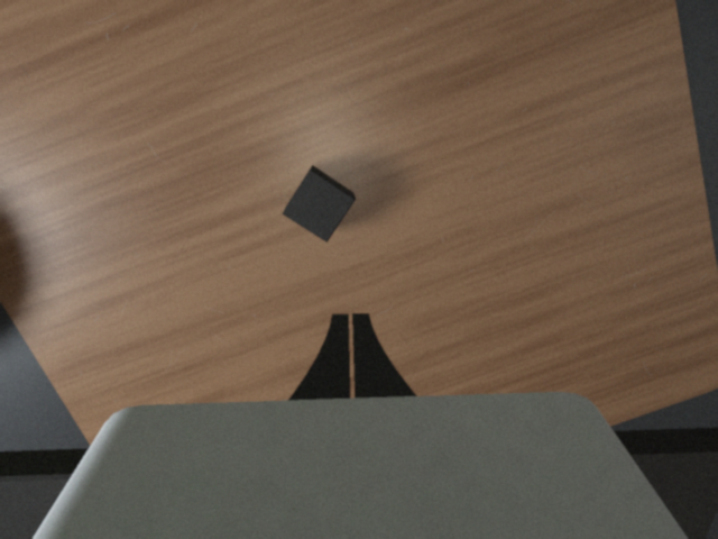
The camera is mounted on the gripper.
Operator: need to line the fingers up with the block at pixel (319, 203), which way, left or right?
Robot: left
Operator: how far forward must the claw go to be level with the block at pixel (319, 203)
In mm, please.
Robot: 151
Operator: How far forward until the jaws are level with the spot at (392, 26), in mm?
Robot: 196
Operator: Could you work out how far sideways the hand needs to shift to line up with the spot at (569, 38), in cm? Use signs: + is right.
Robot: 12.9
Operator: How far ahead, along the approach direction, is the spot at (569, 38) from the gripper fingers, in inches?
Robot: 7.8
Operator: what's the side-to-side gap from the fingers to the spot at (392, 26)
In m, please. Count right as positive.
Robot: 0.026
